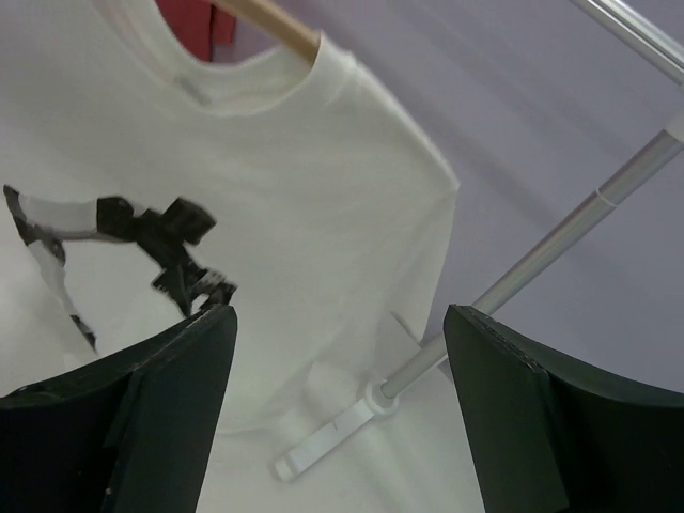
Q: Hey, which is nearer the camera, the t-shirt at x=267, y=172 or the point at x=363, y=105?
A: the point at x=363, y=105
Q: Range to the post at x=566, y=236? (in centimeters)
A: approx. 35.8 cm
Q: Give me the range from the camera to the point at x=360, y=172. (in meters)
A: approx. 0.307 m
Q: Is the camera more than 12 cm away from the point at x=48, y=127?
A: yes
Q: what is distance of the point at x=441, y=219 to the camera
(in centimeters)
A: approx. 34.3 cm
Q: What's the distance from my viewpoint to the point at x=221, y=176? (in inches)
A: approx. 12.3 in
